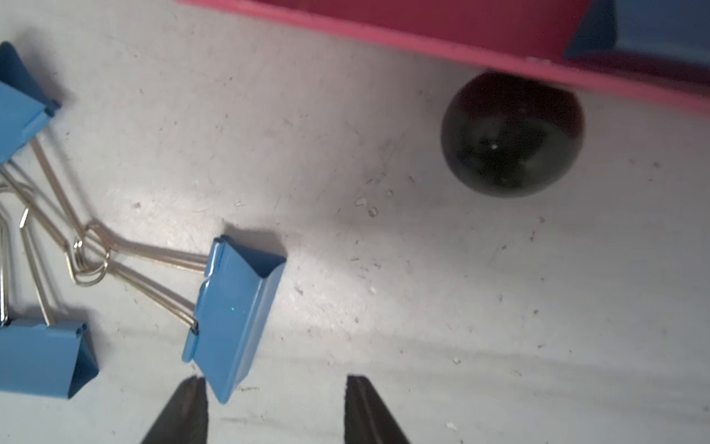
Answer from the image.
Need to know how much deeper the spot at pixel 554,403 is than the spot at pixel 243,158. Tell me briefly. It's 3.5 cm deeper.
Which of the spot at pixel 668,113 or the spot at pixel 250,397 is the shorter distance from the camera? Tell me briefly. The spot at pixel 668,113, it seems.
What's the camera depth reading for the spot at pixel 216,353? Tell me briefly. The spot at pixel 216,353 sits about 13.6 cm away.
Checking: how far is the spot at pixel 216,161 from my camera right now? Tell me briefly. About 12.4 cm from the camera.
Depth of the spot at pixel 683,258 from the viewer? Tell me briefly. Roughly 14.4 cm.
